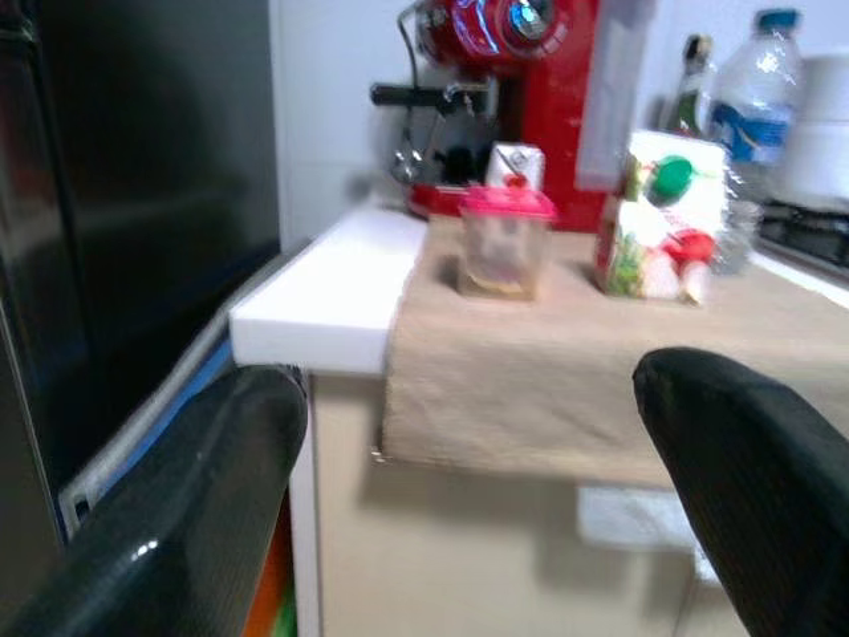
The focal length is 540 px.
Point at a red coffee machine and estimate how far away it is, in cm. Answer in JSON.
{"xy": [520, 53], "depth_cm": 54.6}
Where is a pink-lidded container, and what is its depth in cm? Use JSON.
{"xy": [506, 219], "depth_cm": 34.1}
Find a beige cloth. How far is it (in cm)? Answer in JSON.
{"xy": [502, 385], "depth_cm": 31.2}
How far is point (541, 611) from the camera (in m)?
0.403
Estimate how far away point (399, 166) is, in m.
0.657
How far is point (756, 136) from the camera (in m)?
0.415
